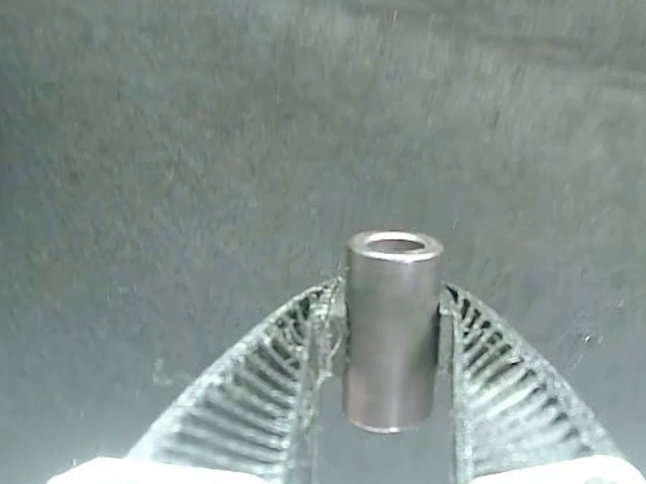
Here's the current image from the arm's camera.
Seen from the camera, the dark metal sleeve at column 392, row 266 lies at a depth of 11.4 cm.
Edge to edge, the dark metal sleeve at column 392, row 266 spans 1.8 cm.
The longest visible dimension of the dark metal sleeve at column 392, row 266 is 4.0 cm.
